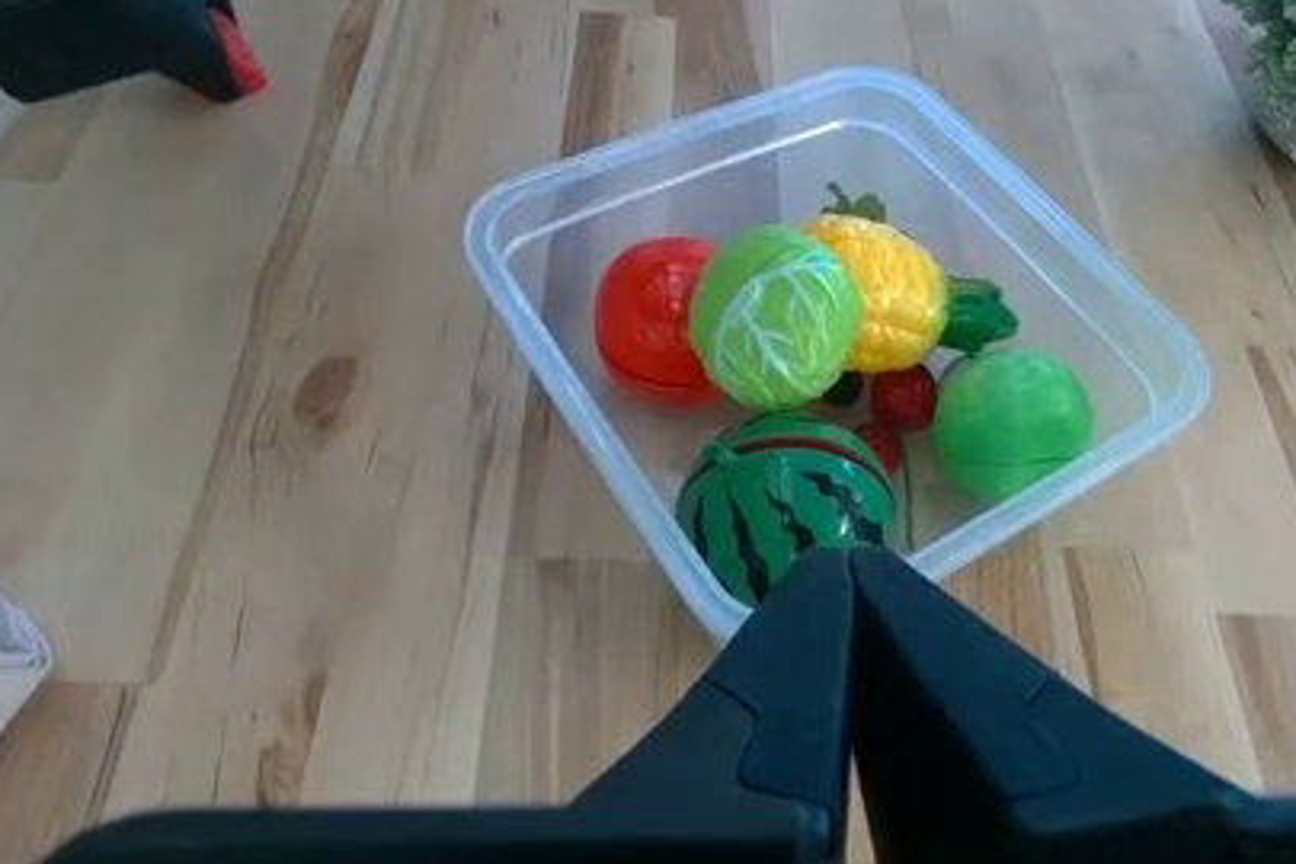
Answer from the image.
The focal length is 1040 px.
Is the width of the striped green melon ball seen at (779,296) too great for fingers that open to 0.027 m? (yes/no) yes
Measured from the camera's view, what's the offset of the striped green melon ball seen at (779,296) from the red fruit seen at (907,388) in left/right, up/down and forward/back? 0.047 m to the left, 0.023 m up and 0.076 m back
